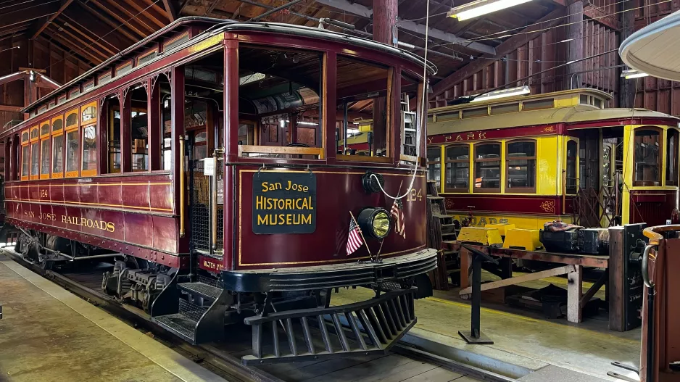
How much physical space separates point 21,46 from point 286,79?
1738cm

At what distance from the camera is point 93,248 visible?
8773mm

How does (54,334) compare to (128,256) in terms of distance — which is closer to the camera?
(54,334)

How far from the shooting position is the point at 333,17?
1494 centimetres

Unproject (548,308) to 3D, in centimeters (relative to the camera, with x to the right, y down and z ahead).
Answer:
(257, 145, 639)

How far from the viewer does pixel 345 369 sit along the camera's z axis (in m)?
4.74

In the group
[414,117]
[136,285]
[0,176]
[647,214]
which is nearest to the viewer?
[414,117]

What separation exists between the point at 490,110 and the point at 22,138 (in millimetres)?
9727

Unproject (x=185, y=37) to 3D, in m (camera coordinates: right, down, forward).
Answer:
(-1.56, -1.55, 5.20)

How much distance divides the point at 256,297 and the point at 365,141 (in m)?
9.41

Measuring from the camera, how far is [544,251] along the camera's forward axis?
686 centimetres

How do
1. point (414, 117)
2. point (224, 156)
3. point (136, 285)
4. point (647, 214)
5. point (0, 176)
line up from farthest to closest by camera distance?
1. point (0, 176)
2. point (647, 214)
3. point (136, 285)
4. point (414, 117)
5. point (224, 156)

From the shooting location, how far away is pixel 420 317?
6270 millimetres

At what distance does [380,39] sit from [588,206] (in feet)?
16.4

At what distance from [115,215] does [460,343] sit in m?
4.37

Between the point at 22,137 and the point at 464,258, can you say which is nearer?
the point at 464,258

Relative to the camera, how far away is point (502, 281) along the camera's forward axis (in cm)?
678

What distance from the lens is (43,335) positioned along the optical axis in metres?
5.41

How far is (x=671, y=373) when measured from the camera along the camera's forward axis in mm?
3027

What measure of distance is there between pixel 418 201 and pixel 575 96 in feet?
20.1

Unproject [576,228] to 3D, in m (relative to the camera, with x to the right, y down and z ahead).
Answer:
(2.97, 0.47, 6.48)

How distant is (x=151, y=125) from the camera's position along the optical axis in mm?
5543

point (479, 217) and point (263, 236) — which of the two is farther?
point (479, 217)
